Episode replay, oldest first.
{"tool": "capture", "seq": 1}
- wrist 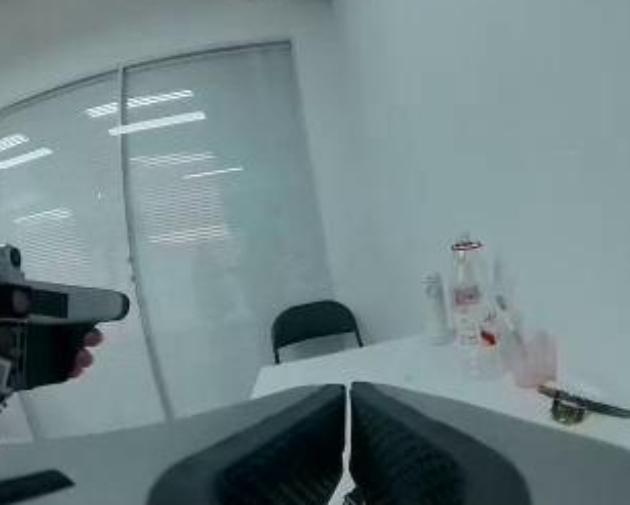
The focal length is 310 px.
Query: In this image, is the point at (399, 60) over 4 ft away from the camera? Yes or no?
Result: No.
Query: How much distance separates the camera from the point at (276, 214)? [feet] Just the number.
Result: 5.7
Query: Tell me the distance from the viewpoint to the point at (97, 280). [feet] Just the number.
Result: 5.6
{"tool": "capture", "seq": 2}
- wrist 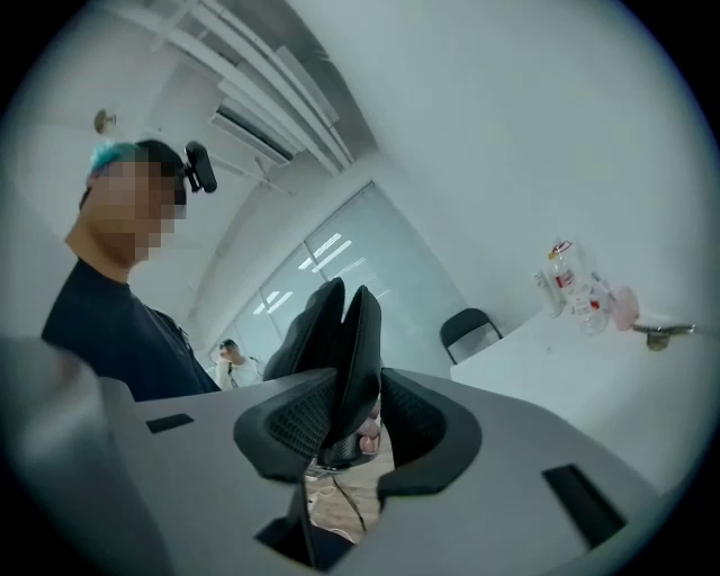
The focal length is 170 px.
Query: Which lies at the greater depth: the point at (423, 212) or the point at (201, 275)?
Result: point at (201, 275)
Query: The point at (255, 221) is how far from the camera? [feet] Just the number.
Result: 8.0
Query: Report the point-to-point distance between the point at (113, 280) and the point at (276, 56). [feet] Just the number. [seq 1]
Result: 5.5
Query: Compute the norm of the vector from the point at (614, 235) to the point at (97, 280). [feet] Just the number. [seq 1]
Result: 7.3
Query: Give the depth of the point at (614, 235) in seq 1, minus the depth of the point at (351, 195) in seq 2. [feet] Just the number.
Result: -4.8
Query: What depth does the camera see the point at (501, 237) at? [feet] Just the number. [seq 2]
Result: 2.3
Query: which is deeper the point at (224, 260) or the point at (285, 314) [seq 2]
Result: point at (224, 260)
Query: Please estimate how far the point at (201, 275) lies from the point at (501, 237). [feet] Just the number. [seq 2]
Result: 14.4
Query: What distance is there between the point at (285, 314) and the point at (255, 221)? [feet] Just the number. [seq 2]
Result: 5.3
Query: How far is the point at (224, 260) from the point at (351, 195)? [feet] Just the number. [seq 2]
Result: 9.1
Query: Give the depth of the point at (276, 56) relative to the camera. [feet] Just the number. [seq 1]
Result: 5.6
